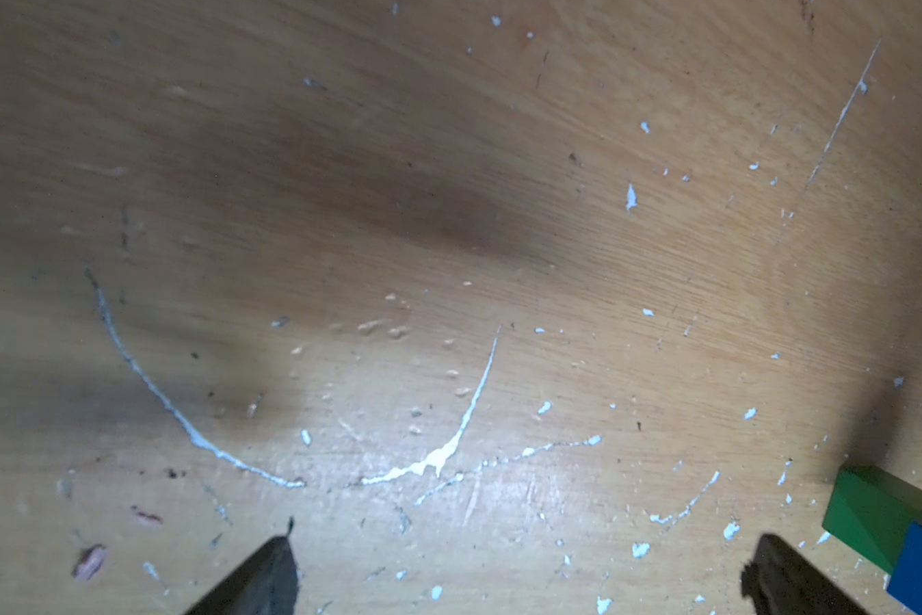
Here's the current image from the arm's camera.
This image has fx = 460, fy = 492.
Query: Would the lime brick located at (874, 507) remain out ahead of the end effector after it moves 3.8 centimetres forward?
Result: Yes.
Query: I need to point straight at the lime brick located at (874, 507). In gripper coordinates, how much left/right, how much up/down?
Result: Right by 17 centimetres; down by 9 centimetres.
